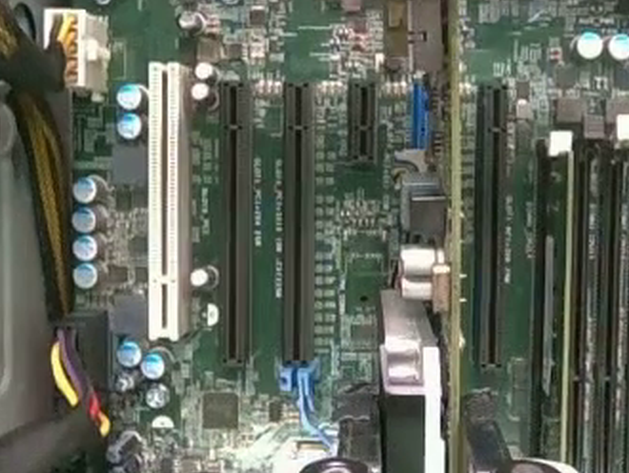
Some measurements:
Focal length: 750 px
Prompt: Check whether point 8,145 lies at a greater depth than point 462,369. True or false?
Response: False

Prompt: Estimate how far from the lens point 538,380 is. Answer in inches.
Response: About 9.5 inches

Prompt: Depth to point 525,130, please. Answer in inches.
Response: About 9.3 inches

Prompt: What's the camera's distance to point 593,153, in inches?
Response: About 8.8 inches

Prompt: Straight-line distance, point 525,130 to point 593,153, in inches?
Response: About 0.9 inches

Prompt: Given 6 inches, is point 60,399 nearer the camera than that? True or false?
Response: False

